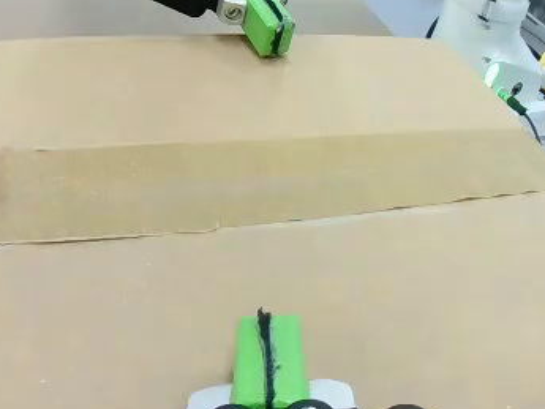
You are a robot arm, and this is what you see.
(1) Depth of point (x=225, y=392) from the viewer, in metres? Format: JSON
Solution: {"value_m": 0.121}
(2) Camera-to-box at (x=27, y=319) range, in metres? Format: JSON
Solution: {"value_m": 0.149}
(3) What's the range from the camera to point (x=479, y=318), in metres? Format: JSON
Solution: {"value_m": 0.176}
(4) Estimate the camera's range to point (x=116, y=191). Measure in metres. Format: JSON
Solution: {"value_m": 0.208}
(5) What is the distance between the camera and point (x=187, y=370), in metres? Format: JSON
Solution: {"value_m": 0.148}
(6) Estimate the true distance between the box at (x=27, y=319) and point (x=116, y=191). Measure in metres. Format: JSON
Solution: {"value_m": 0.071}
